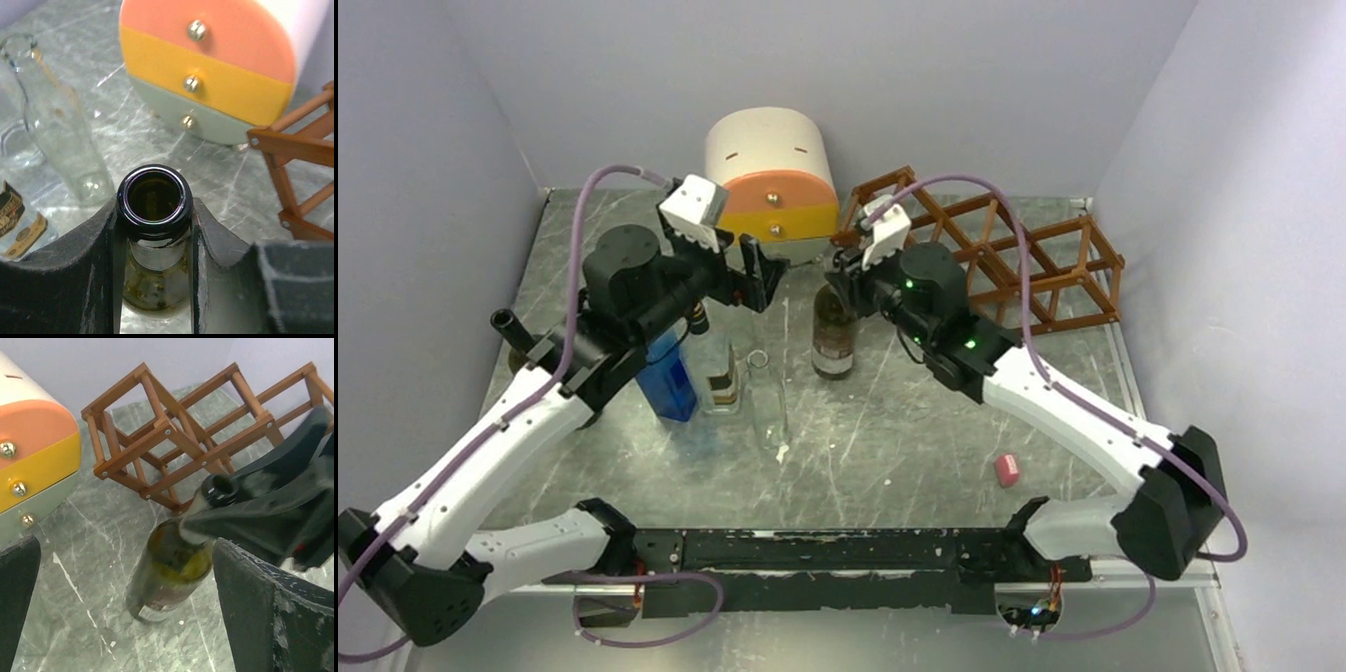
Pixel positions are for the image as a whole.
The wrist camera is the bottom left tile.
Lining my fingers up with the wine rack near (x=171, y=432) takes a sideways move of 46 mm to the right.
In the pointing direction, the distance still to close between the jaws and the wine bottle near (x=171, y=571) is 55 mm.
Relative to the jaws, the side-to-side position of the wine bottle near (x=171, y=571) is 38 mm to the right.
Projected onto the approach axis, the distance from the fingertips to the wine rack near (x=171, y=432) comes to 236 mm.
